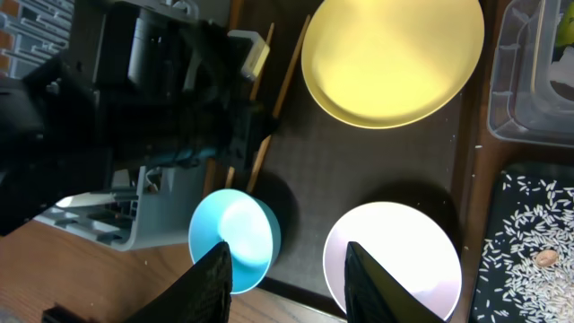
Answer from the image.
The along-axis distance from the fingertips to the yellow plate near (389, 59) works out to 0.270 m.
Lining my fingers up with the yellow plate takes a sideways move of 0.115 m right.
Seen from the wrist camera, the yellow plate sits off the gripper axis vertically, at 0.039 m up.
